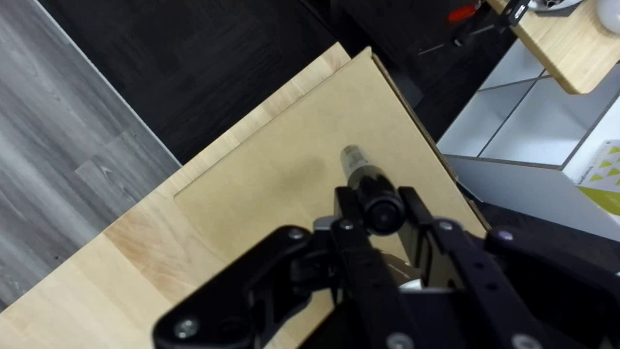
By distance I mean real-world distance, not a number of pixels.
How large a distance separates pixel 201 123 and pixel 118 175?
322mm

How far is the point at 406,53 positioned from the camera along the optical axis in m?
1.259

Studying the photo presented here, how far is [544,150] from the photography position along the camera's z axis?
84.2cm

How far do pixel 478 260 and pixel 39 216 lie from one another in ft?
4.669

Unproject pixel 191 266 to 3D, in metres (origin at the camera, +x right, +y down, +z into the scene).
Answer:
(-0.131, 0.100, 0.387)

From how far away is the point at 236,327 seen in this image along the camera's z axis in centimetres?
8.4

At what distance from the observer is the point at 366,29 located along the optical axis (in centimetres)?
122.4

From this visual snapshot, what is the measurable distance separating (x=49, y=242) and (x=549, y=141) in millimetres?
1504

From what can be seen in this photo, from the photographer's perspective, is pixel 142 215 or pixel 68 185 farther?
pixel 68 185

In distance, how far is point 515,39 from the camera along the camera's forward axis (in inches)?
51.29

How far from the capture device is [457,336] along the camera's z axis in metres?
0.082

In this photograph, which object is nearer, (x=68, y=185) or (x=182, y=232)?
(x=182, y=232)

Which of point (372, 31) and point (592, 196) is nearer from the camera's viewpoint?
point (592, 196)

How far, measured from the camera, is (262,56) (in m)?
1.192

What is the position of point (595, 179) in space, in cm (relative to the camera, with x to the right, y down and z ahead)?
(56.3, 0.9, 70.6)

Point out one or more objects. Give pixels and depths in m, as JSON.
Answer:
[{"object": "marker", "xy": [356, 163], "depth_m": 0.203}]

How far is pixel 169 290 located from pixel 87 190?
98.5cm

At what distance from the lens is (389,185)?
162 millimetres
